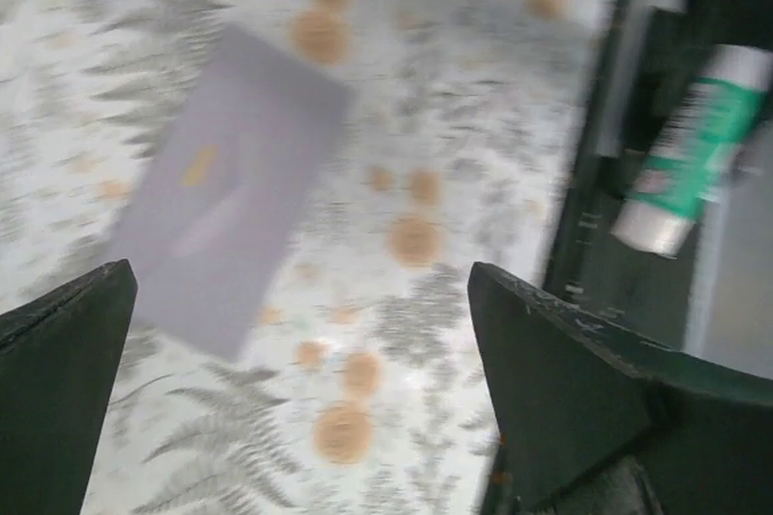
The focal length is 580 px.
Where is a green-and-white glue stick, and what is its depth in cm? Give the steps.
Position in the image: (709, 123)
Edges: (637, 248), (753, 48)
Apparent size = sqrt((753 - 637)^2 + (248 - 48)^2) = 231 px
Physical size ≈ 7.6 cm
Distance from the camera = focal length * physical size / apparent size = 580 * 7.6 / 231 = 19.1 cm
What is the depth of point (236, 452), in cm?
37.0
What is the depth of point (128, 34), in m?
0.406
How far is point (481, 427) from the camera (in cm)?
41.8
